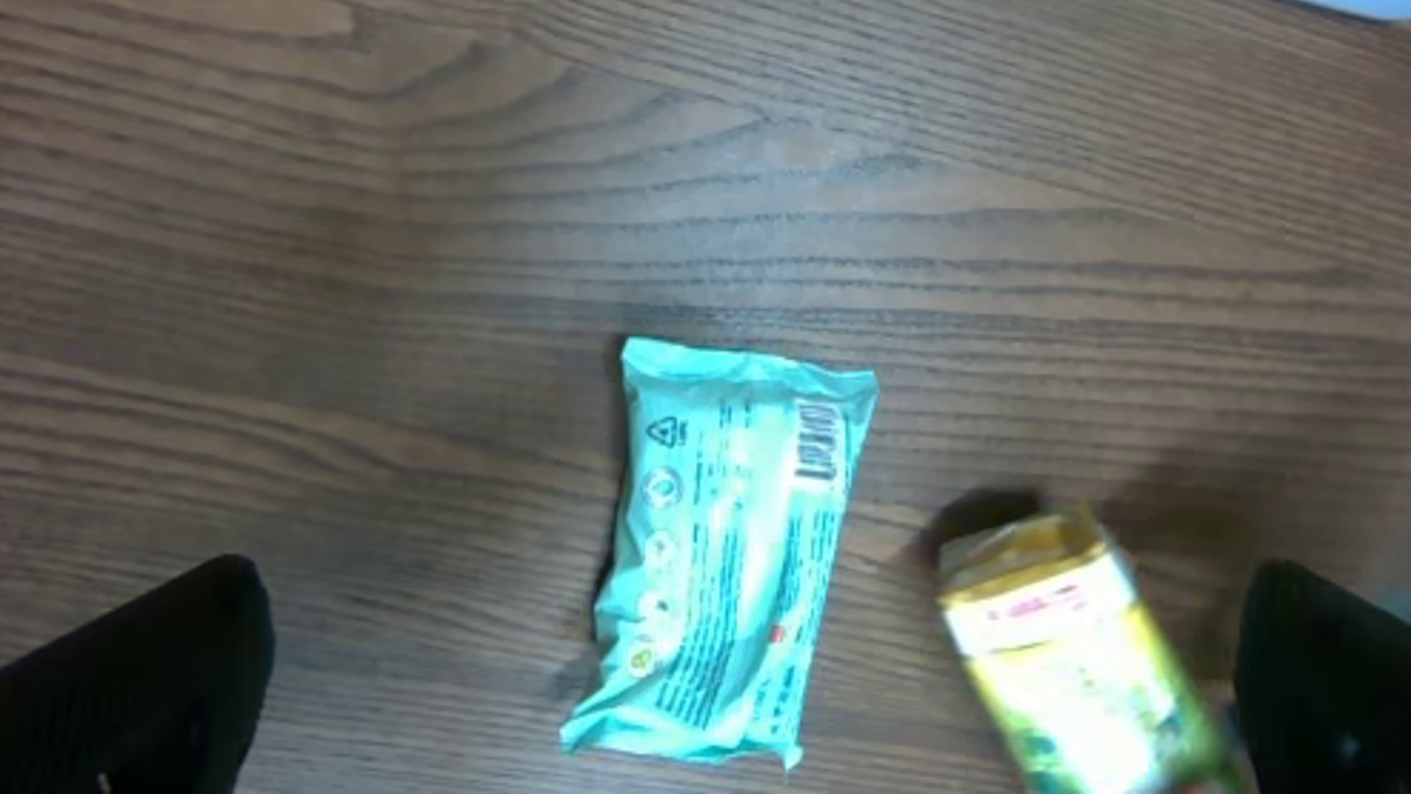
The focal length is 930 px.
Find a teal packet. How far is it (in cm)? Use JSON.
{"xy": [746, 421], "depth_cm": 28.7}
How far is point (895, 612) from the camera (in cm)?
32.2
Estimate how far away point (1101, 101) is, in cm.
33.0
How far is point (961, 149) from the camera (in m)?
0.320
